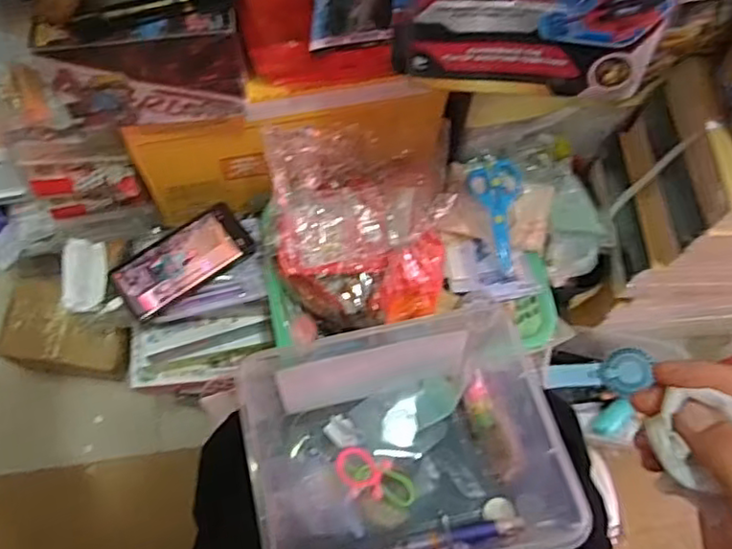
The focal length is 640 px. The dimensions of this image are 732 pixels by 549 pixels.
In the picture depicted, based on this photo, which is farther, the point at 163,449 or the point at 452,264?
the point at 163,449

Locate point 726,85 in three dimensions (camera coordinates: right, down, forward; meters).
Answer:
(0.330, -0.174, 0.611)

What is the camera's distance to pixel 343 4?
476 millimetres

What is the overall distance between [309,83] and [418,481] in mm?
371

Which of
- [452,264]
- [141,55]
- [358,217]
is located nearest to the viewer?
[141,55]

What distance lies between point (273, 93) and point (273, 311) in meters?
0.240

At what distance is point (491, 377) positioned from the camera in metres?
0.467

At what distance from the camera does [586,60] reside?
403mm

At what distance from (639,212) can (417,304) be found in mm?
268

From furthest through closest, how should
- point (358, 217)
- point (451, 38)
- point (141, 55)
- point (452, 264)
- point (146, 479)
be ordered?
point (146, 479), point (452, 264), point (358, 217), point (141, 55), point (451, 38)

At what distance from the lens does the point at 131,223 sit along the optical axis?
0.815 metres

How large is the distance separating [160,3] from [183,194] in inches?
10.64

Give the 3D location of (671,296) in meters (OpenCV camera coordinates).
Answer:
(0.397, 0.028, 0.867)

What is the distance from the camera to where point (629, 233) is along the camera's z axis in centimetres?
73.3

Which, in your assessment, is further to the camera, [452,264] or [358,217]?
[452,264]

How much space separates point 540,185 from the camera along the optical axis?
2.435 ft

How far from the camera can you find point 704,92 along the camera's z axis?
63.2 cm

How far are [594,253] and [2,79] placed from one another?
0.640 meters

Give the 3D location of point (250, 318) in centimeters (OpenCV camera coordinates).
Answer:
(-14.6, 5.5, 79.3)

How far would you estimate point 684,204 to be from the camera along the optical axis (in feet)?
2.164

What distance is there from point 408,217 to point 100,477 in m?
0.578

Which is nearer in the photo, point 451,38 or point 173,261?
point 451,38

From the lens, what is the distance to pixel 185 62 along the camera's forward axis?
515mm
